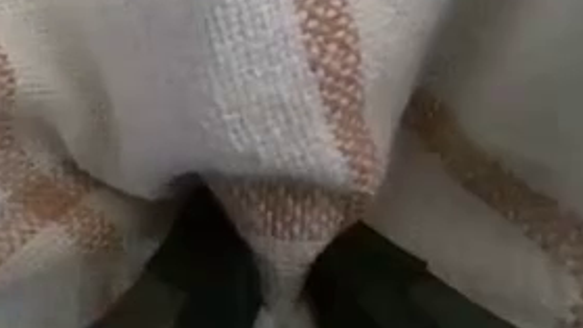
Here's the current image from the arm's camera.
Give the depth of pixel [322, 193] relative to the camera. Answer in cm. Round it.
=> Pixel [322, 193] sits about 8 centimetres away.
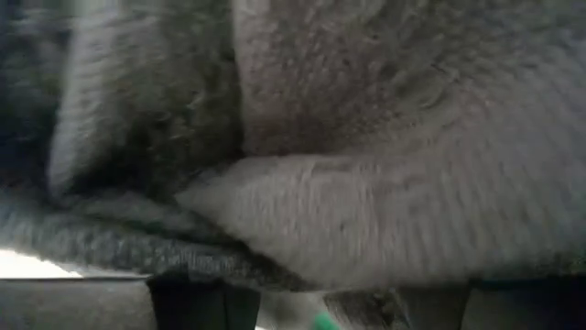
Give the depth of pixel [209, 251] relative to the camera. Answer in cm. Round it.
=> Pixel [209, 251] sits about 7 centimetres away.
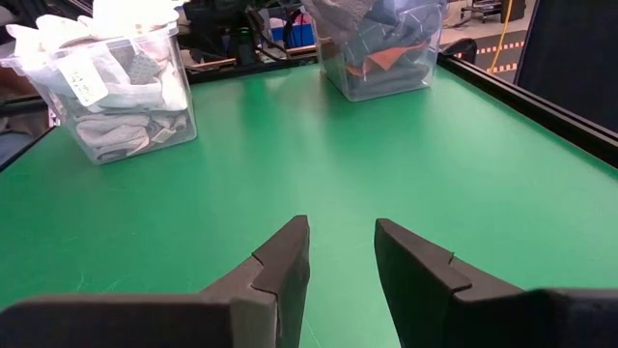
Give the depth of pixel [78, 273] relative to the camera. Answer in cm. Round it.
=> Pixel [78, 273] sits about 27 centimetres away.
